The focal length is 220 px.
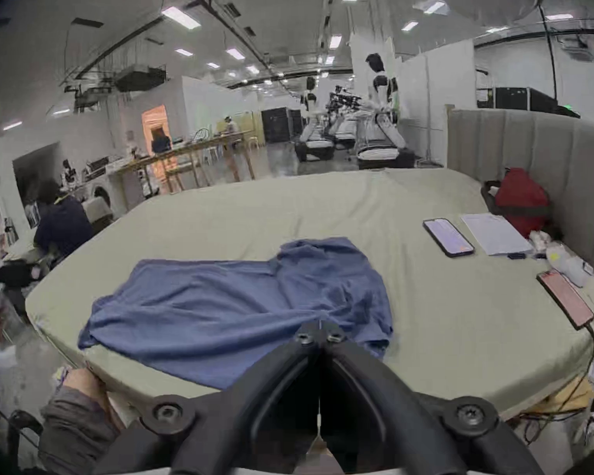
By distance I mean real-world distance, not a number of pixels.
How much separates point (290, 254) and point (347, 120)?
479.9 cm

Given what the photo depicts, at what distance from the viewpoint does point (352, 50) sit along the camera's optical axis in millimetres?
4271

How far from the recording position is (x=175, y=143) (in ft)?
7.034

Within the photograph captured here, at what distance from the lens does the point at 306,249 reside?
0.456 m

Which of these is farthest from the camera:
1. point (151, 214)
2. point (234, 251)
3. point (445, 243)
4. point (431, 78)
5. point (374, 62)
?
point (431, 78)

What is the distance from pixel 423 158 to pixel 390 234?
3.326m

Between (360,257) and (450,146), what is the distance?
101.0 centimetres

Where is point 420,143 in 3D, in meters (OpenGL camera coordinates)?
(1.988, 1.540, -2.999)

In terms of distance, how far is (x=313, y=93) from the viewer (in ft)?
10.781

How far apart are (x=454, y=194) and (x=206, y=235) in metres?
0.892

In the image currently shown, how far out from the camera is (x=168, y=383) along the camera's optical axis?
0.252 metres

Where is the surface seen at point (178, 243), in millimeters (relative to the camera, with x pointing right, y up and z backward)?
(-389, -21, -660)

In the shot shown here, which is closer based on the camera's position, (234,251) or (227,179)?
(234,251)

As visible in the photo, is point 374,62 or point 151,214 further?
point 374,62

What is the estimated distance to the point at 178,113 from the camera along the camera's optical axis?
5759 mm

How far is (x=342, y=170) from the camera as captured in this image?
309.7 cm

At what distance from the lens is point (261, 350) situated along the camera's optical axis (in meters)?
0.299

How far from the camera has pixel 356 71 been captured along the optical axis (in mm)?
4572

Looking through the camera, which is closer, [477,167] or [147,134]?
[477,167]

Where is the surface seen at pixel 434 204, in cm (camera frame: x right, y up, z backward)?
(45.9, 11.0, -63.6)

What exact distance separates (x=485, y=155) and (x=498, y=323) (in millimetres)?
780

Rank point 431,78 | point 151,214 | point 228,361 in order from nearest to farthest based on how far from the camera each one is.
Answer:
point 228,361 → point 151,214 → point 431,78

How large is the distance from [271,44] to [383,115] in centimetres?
748.2
